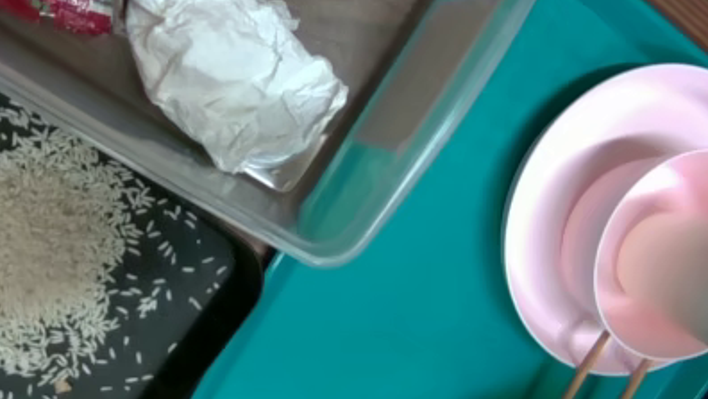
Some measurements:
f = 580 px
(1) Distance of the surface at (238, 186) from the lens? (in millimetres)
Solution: 272 millimetres.
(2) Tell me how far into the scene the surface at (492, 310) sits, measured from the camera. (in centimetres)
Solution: 36.3 centimetres.
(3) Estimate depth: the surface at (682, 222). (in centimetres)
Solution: 34.5 centimetres.
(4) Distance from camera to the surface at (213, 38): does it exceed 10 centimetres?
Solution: Yep.
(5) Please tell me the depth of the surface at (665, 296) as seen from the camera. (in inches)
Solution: 13.1 inches.
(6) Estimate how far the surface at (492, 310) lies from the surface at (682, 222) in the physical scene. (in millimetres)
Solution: 113 millimetres.
